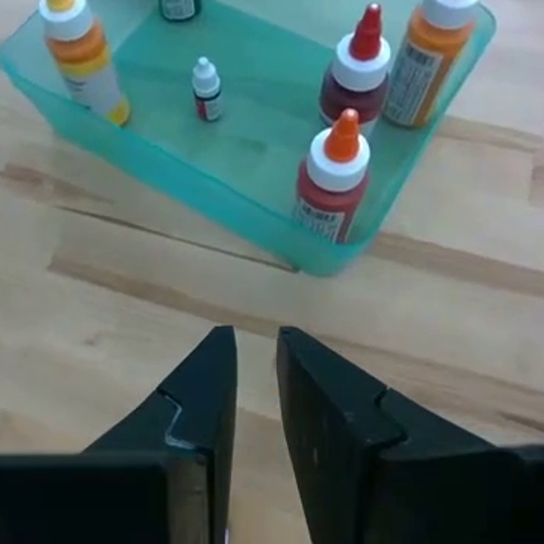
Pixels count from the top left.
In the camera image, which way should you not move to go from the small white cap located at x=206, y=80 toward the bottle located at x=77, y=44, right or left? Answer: right
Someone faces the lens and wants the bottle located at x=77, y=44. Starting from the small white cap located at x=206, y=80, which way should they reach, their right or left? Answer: right
